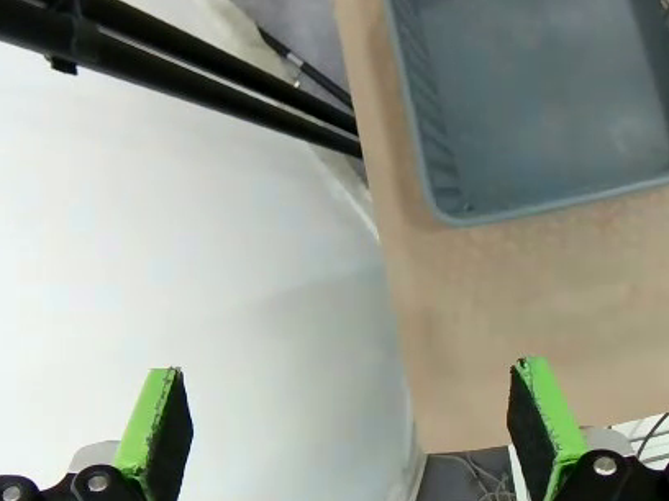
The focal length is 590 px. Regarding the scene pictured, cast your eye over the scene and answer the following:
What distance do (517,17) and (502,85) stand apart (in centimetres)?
6.1

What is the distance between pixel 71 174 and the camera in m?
0.644

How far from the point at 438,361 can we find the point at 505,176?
0.541ft

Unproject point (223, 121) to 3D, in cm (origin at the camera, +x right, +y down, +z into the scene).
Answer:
(-21.7, -24.7, 112.2)

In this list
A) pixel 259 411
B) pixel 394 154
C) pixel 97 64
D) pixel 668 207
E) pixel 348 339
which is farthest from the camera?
pixel 348 339

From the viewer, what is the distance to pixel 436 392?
49.5 centimetres

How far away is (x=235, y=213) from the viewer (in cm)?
92.1

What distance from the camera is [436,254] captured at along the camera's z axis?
489mm

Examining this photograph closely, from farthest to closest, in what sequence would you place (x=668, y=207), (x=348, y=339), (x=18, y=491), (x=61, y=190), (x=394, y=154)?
(x=348, y=339) → (x=61, y=190) → (x=394, y=154) → (x=668, y=207) → (x=18, y=491)

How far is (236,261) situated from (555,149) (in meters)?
0.511

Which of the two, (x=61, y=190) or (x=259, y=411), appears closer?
(x=61, y=190)

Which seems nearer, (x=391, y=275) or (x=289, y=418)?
(x=391, y=275)

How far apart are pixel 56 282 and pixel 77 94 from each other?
0.322 meters

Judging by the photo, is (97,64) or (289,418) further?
(289,418)

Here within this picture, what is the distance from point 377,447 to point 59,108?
82.1 centimetres

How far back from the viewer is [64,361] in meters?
0.517

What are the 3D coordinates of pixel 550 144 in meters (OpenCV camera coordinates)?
(0.172, -0.084, 0.448)

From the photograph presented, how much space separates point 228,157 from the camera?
1025 millimetres

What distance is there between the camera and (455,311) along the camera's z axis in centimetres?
48.7

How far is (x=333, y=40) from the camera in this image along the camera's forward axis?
1439 mm

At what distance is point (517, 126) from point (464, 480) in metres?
1.198

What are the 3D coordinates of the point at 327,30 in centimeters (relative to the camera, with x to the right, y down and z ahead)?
(-2.5, -55.9, 144.2)

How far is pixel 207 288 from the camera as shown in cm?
75.5
